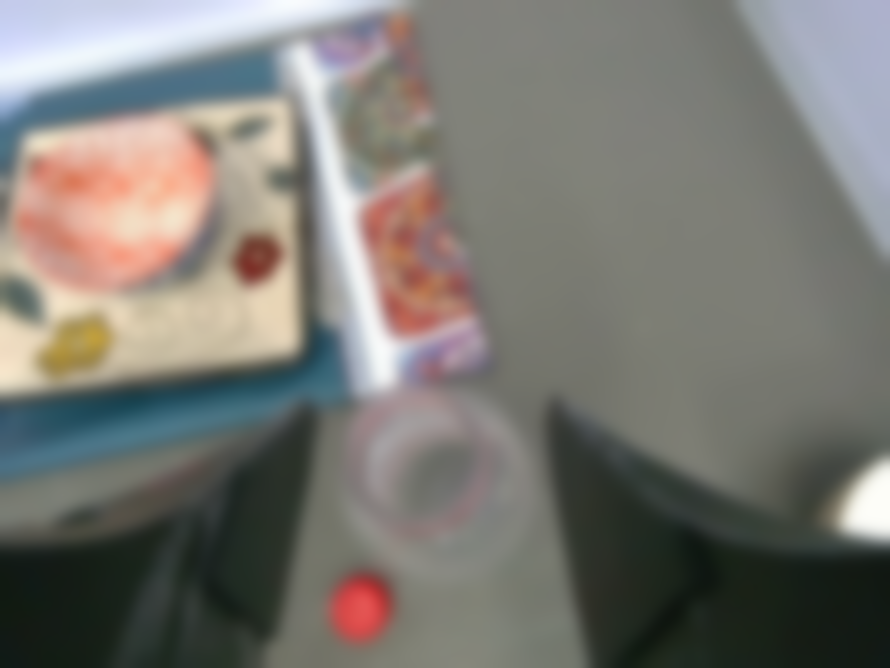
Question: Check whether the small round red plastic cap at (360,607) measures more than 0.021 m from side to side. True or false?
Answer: True.

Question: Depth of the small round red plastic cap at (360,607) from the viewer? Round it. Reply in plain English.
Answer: The small round red plastic cap at (360,607) is at a depth of 0.29 m.

